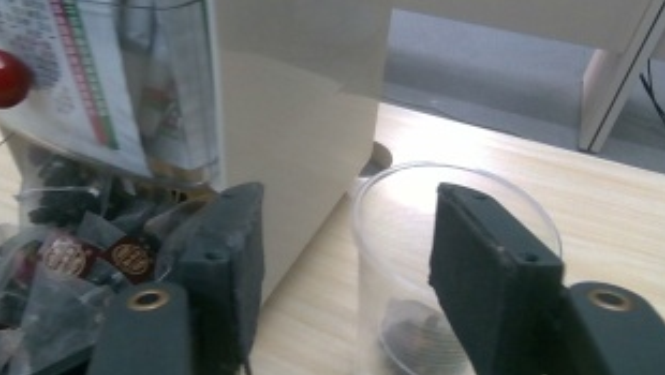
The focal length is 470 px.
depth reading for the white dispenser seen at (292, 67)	163 millimeters.
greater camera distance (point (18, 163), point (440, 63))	Point (440, 63).
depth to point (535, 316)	74 millimeters.
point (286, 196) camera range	199 millimeters.
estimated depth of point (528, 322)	74 millimeters.
